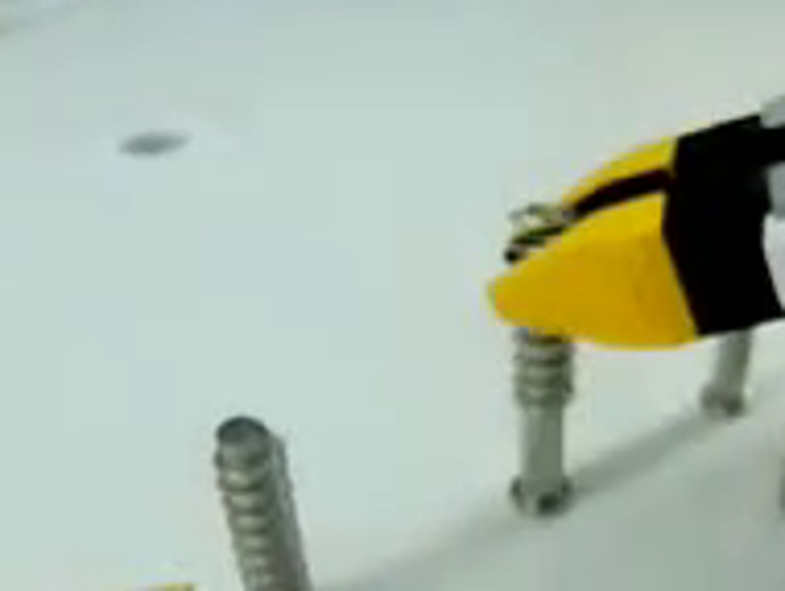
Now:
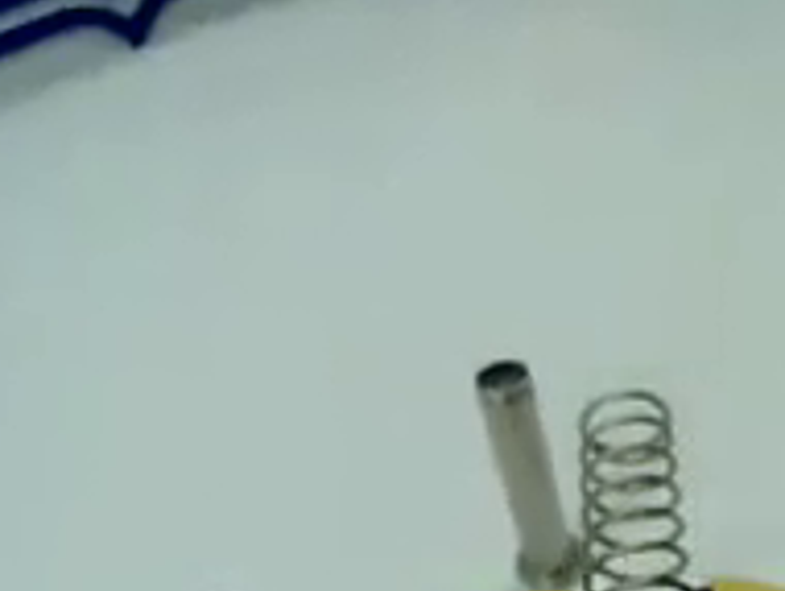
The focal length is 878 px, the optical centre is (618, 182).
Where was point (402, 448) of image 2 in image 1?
hidden
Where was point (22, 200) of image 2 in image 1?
[281, 46]
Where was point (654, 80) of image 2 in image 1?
out of view
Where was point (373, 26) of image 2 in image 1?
out of view
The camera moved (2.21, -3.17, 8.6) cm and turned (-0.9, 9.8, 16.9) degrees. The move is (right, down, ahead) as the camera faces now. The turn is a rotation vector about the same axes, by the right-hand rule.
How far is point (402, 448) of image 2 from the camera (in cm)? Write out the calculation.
Match in image 1: hidden, so can't triangulate
Estimated depth: about 24.6 cm
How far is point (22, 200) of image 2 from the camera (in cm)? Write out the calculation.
Match in image 1: (281, 46)
Lens distortion: too large to triangulate
Estimated depth: about 51.2 cm
